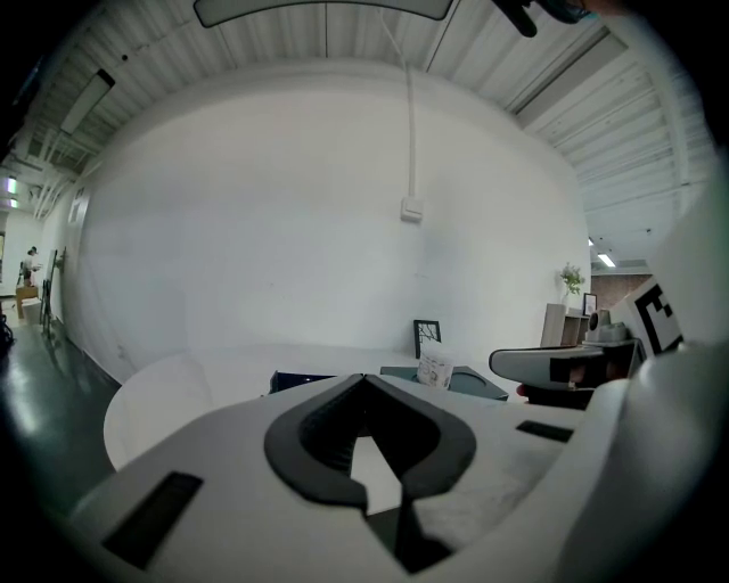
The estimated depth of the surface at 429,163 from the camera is 68.1 centimetres.
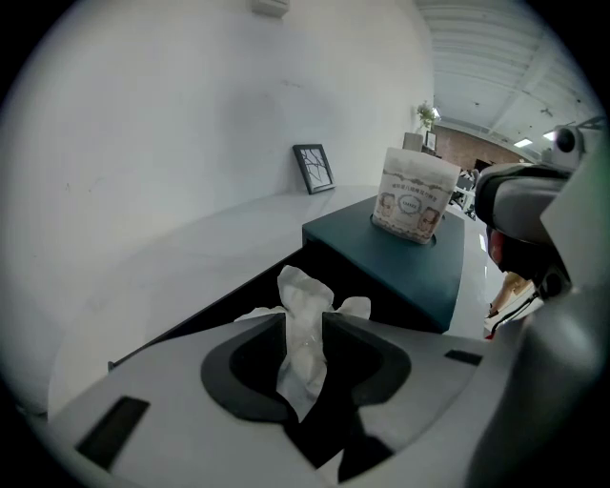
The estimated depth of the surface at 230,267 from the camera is 19.2 centimetres.
